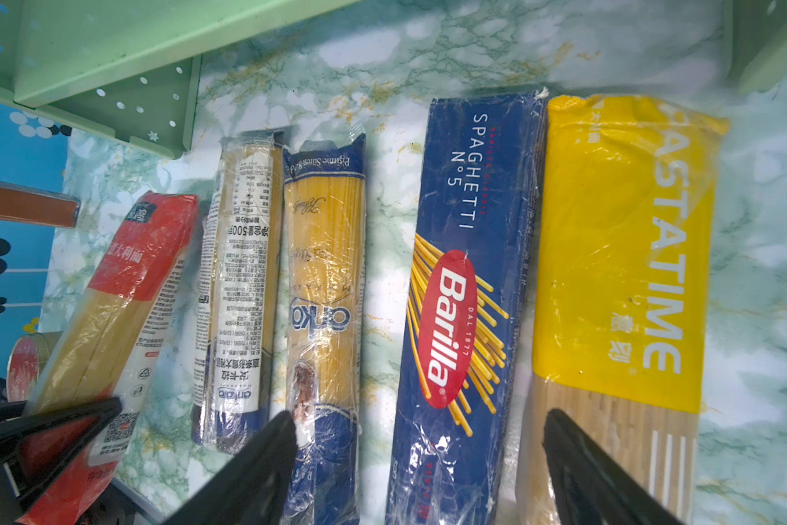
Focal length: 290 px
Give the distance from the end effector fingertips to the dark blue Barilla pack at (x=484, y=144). 147 mm
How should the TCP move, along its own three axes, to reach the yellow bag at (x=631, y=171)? right by 111 mm, up by 56 mm, forward by 92 mm
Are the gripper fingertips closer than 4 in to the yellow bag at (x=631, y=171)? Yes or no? no
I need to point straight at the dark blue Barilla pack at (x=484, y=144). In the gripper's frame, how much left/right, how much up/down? right by 42 mm, up by 64 mm
